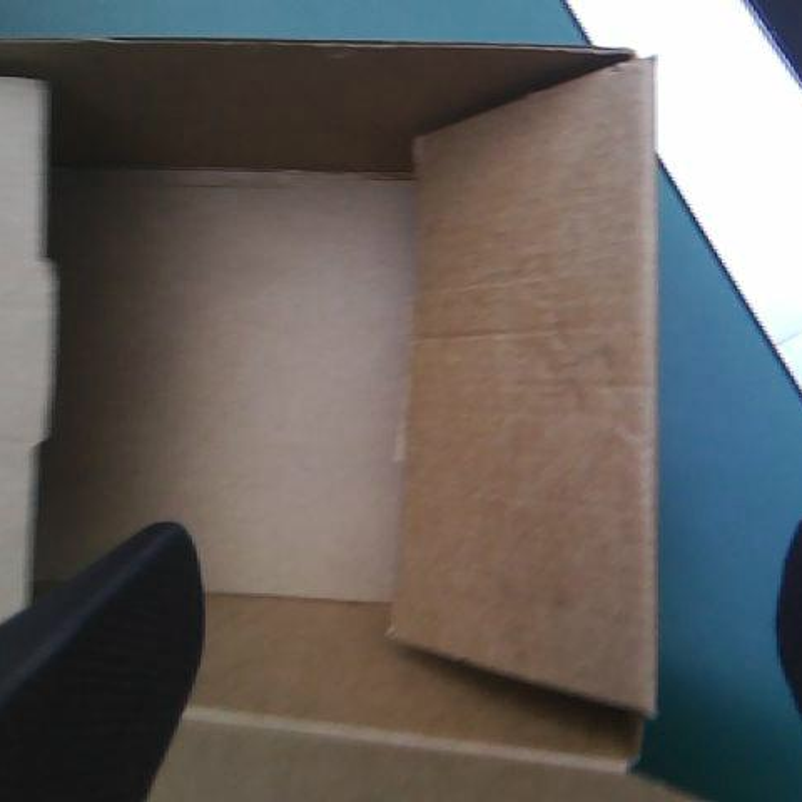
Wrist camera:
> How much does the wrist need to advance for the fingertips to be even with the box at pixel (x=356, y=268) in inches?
9.2 inches
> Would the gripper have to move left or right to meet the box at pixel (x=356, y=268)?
Left
